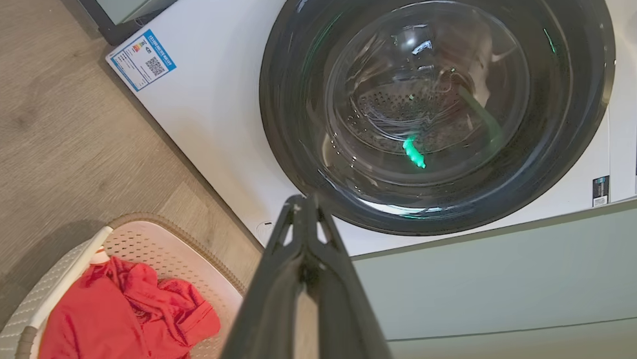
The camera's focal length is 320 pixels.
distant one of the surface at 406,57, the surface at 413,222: The surface at 413,222.
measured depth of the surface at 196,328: 48 cm.
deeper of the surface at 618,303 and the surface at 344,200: The surface at 618,303.
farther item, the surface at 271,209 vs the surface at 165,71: The surface at 271,209.
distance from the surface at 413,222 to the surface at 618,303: 59 cm.
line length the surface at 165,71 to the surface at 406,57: 39 cm.
